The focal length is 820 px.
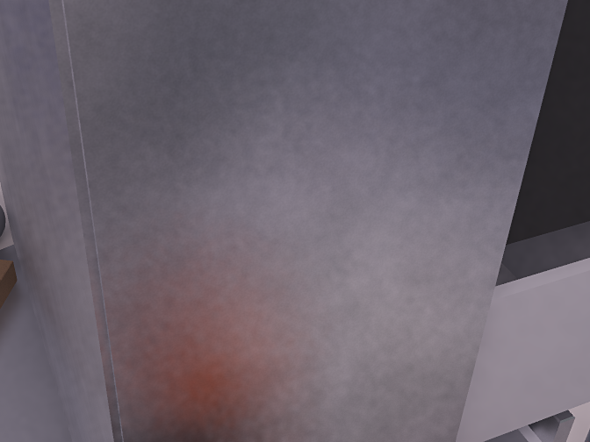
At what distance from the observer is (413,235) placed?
336 mm

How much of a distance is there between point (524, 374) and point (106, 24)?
1.067 feet

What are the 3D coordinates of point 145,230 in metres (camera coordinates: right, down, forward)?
(-0.050, 0.003, 0.275)

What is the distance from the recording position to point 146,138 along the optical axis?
0.25m

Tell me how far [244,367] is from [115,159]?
121 mm

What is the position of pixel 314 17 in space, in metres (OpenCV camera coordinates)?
(0.006, -0.063, 0.255)

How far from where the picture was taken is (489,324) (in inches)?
16.36

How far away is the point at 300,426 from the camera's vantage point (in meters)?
0.38

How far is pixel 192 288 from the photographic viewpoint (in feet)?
0.98

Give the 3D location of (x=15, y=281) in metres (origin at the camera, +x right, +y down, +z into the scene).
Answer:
(-0.278, 0.060, 0.807)

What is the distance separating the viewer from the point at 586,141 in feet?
1.19

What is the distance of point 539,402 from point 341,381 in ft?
0.56

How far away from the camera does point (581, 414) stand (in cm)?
71.1

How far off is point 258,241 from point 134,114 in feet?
0.25

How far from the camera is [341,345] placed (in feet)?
1.17

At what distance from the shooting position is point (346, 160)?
0.30 meters
